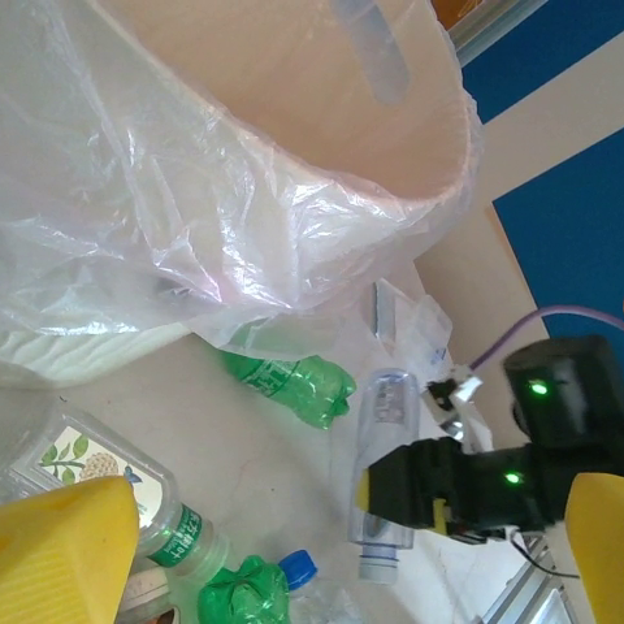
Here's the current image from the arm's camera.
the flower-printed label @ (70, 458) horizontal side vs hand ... left
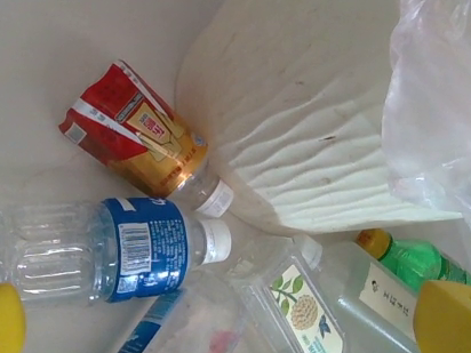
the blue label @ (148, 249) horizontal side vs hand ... left
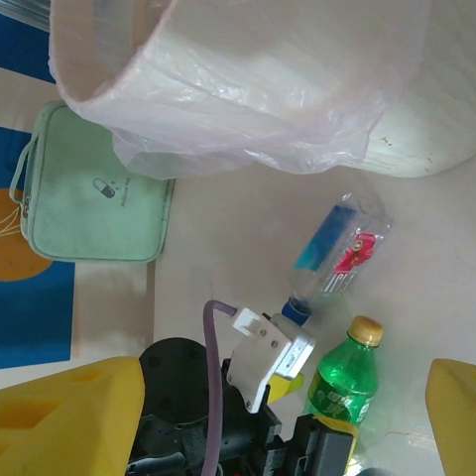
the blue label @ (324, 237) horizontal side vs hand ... right
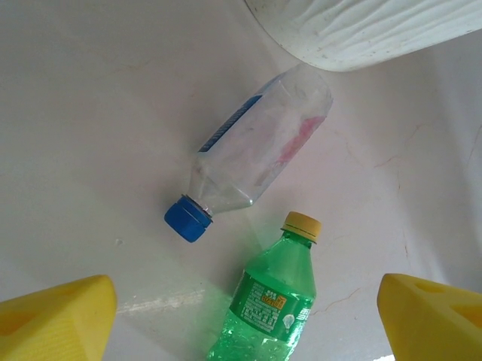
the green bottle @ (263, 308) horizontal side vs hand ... right
